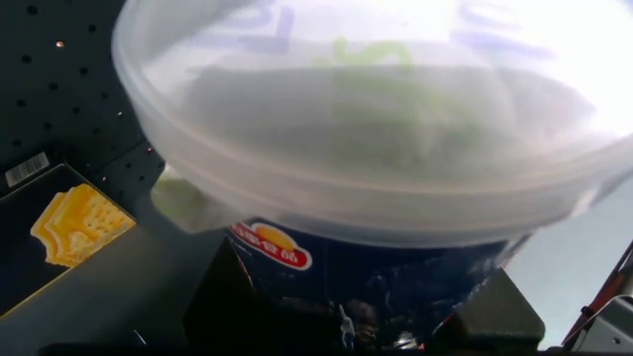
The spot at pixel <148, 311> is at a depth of 272 mm.
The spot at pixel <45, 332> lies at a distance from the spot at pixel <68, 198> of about 118 mm.
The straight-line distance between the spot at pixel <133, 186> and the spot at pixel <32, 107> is 113 mm.
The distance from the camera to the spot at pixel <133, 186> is 334 mm.
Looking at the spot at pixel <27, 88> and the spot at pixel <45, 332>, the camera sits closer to the spot at pixel <27, 88>.
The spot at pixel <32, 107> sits 240 mm from the camera.
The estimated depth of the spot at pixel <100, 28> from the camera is 242 mm.
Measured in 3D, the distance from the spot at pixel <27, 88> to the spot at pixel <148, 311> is 191 mm.
